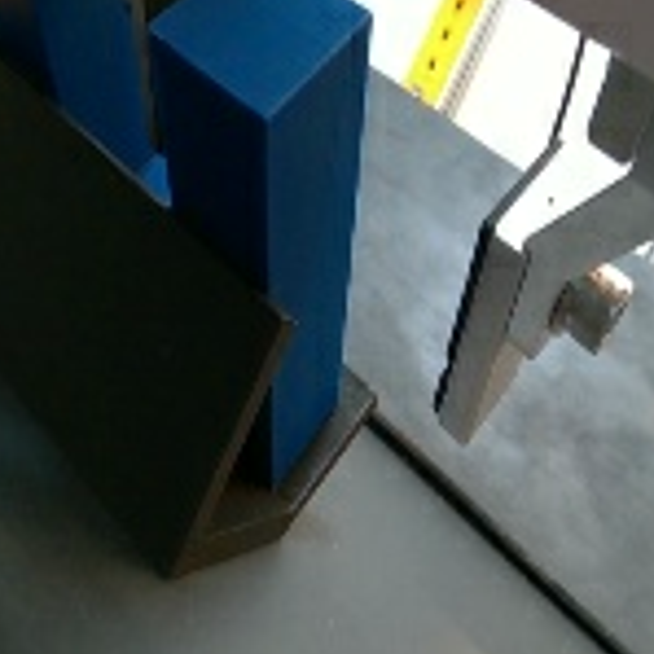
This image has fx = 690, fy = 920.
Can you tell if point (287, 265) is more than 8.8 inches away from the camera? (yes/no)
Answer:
No
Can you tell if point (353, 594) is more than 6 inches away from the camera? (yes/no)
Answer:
Yes
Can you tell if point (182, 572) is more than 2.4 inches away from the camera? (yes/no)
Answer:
Yes
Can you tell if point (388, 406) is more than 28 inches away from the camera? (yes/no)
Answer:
No
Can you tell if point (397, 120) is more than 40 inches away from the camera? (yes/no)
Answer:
No
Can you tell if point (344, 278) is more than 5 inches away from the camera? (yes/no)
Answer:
Yes
